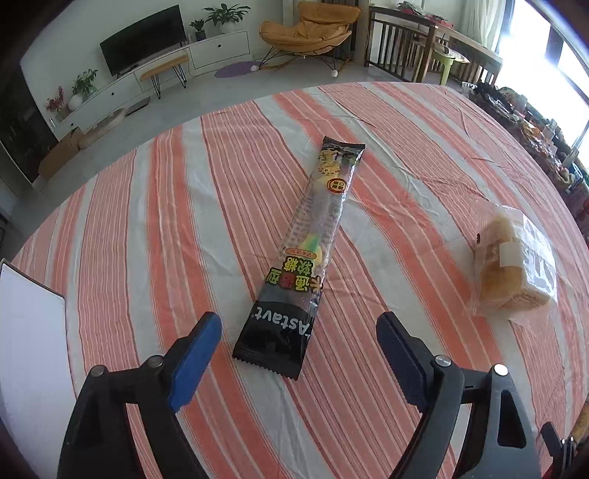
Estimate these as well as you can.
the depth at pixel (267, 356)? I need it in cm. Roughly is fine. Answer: about 13 centimetres
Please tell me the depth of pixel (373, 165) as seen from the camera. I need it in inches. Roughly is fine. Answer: about 8 inches
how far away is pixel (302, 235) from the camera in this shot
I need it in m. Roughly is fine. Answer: about 0.16 metres
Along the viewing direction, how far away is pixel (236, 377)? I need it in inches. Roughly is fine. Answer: about 5 inches
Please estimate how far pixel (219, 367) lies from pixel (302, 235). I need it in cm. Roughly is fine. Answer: about 11 centimetres
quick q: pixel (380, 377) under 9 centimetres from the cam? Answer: no
